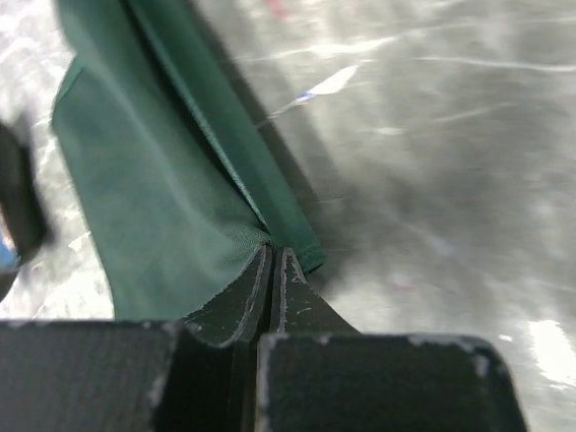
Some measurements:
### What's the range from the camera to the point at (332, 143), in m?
0.18 meters

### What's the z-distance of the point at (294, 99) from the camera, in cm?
19 centimeters

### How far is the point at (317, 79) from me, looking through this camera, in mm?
183 millimeters

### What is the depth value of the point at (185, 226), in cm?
25 centimeters

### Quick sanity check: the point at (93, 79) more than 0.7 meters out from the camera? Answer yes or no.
No

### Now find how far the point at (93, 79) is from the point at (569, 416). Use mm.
336 millimeters

